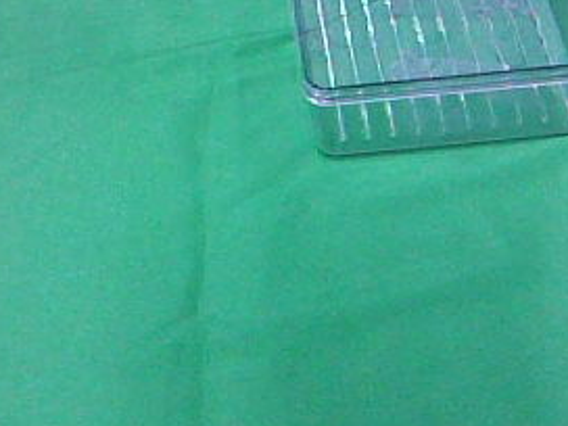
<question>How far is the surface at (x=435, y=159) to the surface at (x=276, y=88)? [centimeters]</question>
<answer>The segment joining the surface at (x=435, y=159) and the surface at (x=276, y=88) has a length of 7.9 centimeters.</answer>
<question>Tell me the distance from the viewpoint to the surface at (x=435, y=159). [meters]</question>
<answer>From where the picture was taken, the surface at (x=435, y=159) is about 0.439 meters away.</answer>
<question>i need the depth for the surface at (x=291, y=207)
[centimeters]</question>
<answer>The camera sees the surface at (x=291, y=207) at a depth of 42.9 centimeters.</answer>
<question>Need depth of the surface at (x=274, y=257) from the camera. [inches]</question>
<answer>The surface at (x=274, y=257) lies at roughly 16.4 inches from the camera.</answer>
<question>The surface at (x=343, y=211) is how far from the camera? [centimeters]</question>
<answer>Along the camera's viewing axis, the surface at (x=343, y=211) is 42.7 centimeters out.</answer>
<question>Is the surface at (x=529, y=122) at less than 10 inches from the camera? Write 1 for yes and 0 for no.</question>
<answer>0</answer>
